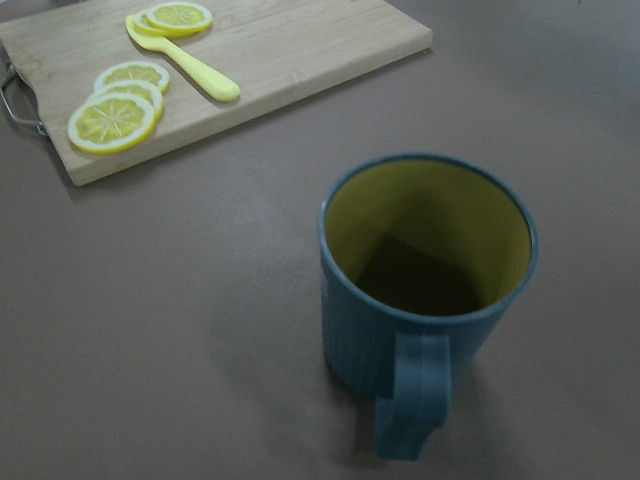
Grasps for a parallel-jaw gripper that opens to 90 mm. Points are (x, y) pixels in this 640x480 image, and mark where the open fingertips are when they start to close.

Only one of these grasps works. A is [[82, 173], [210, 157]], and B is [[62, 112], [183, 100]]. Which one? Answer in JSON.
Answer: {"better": "B", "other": "misses"}

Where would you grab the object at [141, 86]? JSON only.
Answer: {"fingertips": [[53, 137], [179, 101]]}

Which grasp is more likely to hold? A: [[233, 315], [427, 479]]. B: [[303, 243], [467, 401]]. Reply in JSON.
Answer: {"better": "B", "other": "slips"}

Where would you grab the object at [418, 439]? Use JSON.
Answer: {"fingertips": [[315, 232], [506, 346]]}

